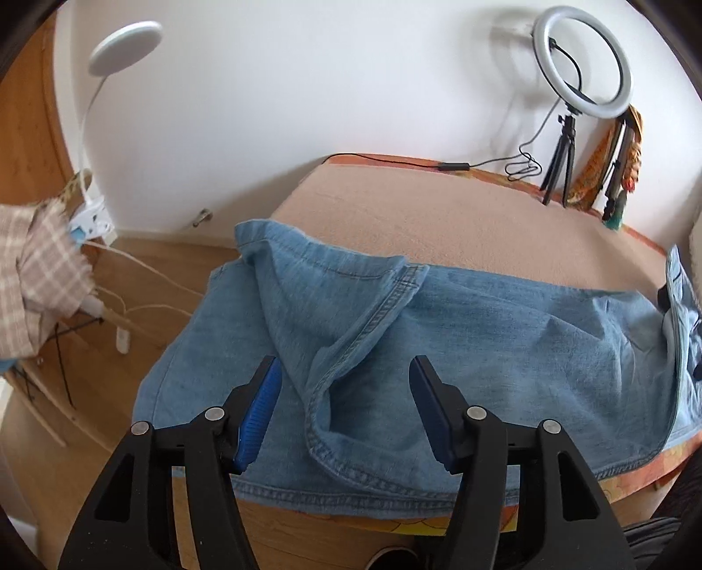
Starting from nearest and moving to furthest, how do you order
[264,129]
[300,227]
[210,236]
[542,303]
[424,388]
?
[424,388], [542,303], [300,227], [264,129], [210,236]

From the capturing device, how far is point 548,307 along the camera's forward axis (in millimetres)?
231

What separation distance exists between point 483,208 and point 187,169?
0.868m

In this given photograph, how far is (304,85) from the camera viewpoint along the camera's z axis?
1.593 ft

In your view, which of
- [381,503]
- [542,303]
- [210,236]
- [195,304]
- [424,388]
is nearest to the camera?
[424,388]

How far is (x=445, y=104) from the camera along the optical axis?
1.479ft

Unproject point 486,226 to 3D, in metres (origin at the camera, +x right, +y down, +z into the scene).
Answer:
(0.204, -0.091, 0.347)

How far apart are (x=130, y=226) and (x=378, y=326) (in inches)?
55.80

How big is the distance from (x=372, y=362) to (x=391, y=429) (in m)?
0.053

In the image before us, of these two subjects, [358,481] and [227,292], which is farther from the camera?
[227,292]

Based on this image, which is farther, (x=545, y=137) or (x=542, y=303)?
(x=545, y=137)

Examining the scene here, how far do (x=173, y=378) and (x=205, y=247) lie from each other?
89.0cm

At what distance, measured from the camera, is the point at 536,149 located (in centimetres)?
44.5

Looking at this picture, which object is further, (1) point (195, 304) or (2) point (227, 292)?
(1) point (195, 304)

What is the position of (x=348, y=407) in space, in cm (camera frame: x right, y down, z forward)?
(0.1, 8.0, 16.8)

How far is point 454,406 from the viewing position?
2.99 inches

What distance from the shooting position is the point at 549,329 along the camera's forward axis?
209mm

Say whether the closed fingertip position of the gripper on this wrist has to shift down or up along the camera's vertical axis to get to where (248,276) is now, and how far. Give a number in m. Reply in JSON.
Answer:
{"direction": "up", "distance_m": 0.048}

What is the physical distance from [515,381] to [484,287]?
0.356ft

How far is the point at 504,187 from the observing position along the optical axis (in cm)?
46.0

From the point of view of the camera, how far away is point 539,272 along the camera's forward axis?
27.9 cm

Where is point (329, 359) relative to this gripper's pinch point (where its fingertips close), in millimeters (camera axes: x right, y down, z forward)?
(-11, 14, 50)

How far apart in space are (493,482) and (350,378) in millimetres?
144

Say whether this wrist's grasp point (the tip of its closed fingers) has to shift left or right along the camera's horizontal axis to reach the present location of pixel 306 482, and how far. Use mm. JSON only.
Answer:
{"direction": "left", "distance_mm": 25}

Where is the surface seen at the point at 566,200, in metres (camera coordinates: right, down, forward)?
(0.486, -0.195, 0.419)

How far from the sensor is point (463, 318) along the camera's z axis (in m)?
0.223

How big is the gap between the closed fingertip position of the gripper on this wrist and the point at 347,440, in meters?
0.061
